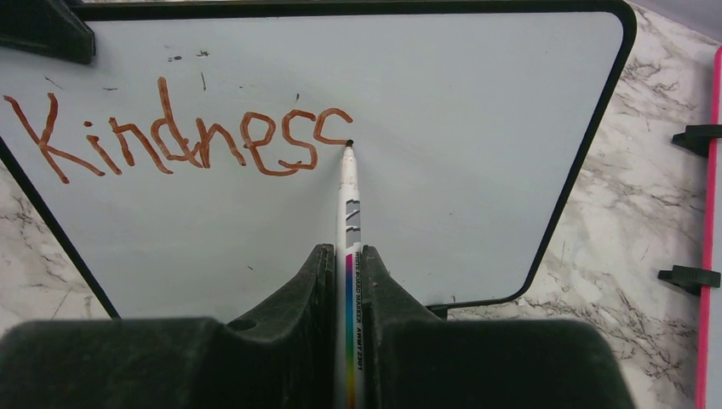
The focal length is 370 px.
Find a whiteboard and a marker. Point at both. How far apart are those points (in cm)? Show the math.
Whiteboard: at (467, 94), depth ~ 17.4 cm
Marker: at (349, 368), depth ~ 10.6 cm
Gap in the image plane ~ 11.4 cm
Depth gap = 17.4 - 10.6 = 6.8 cm
Straight-line distance = sqrt(gap in the image plane**2 + depth gap**2) = sqrt(11.4**2 + 6.8**2) = 13.3 cm
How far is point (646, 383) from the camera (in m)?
0.308
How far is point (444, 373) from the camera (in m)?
0.031
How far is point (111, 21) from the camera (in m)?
0.141
